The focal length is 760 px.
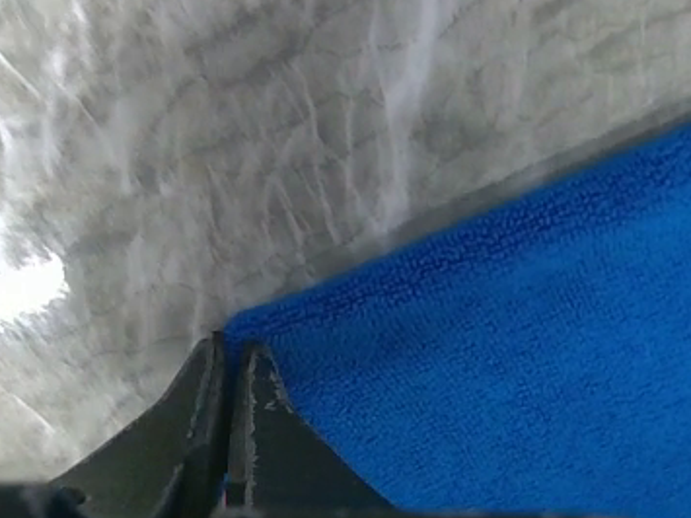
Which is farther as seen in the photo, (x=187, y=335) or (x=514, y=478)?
(x=514, y=478)

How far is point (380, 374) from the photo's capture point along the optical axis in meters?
0.158

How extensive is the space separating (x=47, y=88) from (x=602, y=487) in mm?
146

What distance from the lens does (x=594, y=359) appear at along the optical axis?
0.164 meters

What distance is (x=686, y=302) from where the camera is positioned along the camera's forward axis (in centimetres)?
16.2

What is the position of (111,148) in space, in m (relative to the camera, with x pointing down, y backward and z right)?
(-0.019, -0.128, -0.040)

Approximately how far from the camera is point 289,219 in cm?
14.1

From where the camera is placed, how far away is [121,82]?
12.4cm

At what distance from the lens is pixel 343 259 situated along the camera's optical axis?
0.483 ft

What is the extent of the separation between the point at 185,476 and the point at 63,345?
72 mm

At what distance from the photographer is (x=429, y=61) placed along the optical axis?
133 millimetres

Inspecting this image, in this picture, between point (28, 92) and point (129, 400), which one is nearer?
point (28, 92)

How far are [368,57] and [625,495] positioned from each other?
4.68 inches

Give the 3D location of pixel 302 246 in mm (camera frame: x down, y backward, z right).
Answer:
(-2, -144, -8)

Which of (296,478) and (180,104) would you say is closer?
(296,478)

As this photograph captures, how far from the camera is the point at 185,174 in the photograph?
13.3cm

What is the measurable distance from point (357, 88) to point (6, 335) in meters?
0.080

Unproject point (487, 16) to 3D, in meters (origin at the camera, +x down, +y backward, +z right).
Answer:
(-0.041, -0.132, 0.024)

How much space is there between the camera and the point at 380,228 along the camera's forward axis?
14.6cm

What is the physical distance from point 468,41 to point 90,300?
0.270 ft

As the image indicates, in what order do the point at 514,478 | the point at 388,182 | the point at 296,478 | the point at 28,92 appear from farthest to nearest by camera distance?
1. the point at 514,478
2. the point at 388,182
3. the point at 28,92
4. the point at 296,478

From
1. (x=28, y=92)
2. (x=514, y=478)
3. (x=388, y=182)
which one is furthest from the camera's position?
(x=514, y=478)

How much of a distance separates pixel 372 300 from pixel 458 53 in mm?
49
